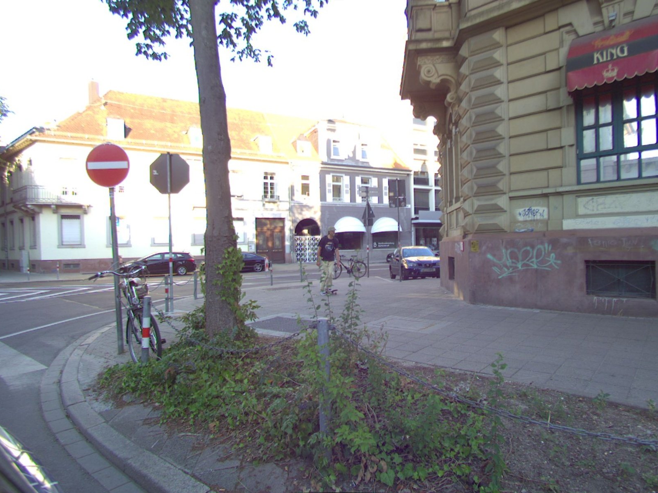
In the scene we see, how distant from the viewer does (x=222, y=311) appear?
8.88 m

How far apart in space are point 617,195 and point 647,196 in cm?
38

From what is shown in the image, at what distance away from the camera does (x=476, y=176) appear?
752cm

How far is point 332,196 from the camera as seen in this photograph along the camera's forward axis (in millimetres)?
35679

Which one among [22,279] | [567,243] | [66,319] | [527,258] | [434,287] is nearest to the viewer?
[567,243]

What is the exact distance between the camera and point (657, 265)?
5.90 m

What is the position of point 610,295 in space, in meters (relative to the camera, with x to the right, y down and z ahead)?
(4.37, 0.74, 6.22)

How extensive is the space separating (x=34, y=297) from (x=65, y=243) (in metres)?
14.2

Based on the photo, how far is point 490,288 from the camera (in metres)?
7.34

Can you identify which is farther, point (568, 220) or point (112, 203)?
point (112, 203)

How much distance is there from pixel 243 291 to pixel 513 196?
5.07 m

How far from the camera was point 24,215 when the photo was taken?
27805 mm

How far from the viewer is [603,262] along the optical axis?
633 centimetres

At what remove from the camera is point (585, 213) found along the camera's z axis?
6.41 metres

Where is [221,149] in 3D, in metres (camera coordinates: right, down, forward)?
(-1.19, -1.06, 4.63)

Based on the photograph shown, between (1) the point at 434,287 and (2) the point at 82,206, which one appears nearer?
(1) the point at 434,287

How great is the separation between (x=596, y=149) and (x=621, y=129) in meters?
0.43

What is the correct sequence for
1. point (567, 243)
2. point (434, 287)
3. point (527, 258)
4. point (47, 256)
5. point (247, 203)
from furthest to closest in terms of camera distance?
point (247, 203), point (47, 256), point (434, 287), point (527, 258), point (567, 243)

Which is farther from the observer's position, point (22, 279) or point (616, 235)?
point (22, 279)

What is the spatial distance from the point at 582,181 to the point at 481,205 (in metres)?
1.61

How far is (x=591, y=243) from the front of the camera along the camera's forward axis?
20.6ft

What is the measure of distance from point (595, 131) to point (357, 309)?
495cm

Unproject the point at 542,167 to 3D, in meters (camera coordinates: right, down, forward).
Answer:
(3.66, -1.32, 6.90)
